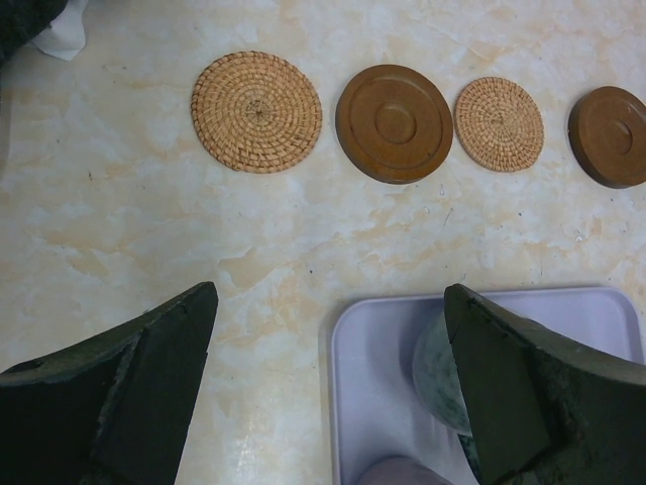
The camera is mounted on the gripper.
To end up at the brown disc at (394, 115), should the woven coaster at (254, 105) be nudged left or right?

right

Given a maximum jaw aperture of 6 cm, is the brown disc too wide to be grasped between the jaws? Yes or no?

yes

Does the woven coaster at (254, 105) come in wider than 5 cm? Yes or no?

yes

